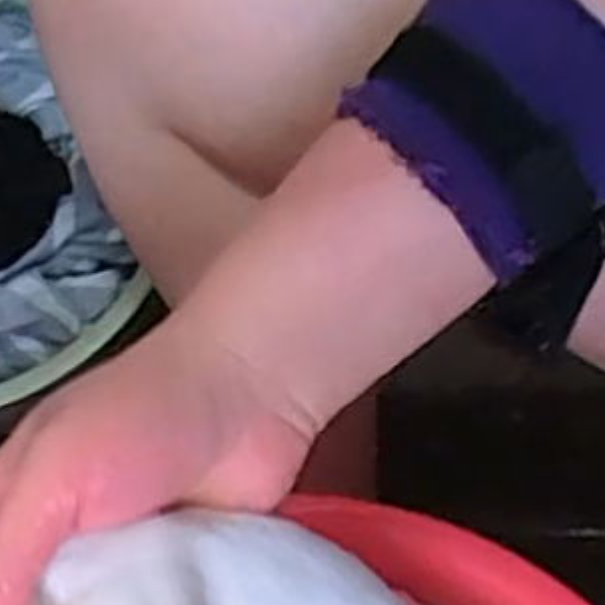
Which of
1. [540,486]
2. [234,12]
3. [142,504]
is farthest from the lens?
[540,486]

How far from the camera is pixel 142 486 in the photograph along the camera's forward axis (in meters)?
0.330

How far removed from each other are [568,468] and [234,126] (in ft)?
1.366

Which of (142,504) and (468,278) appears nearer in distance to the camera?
(142,504)

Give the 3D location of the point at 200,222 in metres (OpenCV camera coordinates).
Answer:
(-0.043, -0.034, 0.511)

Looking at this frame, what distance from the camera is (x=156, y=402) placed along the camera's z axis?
0.334m

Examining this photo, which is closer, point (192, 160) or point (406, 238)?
point (406, 238)

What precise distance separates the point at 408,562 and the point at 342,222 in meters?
0.177

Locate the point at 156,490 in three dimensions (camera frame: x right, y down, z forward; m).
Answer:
(-0.040, 0.052, 0.332)

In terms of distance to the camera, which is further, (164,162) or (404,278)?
(164,162)

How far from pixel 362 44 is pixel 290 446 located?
166mm

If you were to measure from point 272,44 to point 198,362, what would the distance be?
5.78 inches

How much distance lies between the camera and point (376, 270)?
0.349 meters

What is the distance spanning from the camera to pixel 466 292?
367mm

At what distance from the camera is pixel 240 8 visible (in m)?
0.430

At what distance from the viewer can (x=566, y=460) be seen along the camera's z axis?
0.784 m

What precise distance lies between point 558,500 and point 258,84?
17.15 inches

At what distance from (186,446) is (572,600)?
0.198 metres

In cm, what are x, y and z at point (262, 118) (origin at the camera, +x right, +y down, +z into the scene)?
(-1.5, -7.0, 45.9)

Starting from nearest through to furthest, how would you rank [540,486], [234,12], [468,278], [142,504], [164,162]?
[142,504]
[468,278]
[234,12]
[164,162]
[540,486]

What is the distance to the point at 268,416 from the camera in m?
0.351

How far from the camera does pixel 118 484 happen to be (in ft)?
1.069

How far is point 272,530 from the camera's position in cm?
34.8
